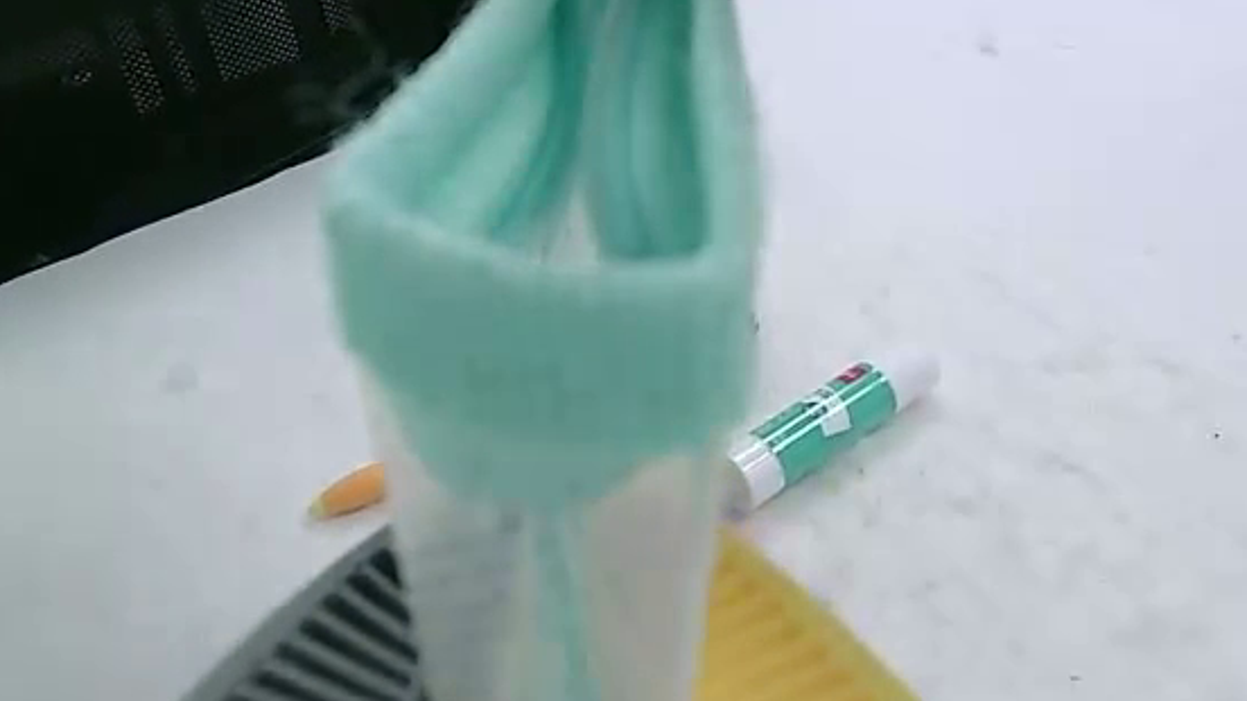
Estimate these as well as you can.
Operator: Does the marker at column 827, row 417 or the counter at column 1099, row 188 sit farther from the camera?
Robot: The counter
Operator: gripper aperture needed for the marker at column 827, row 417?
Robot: 19 mm
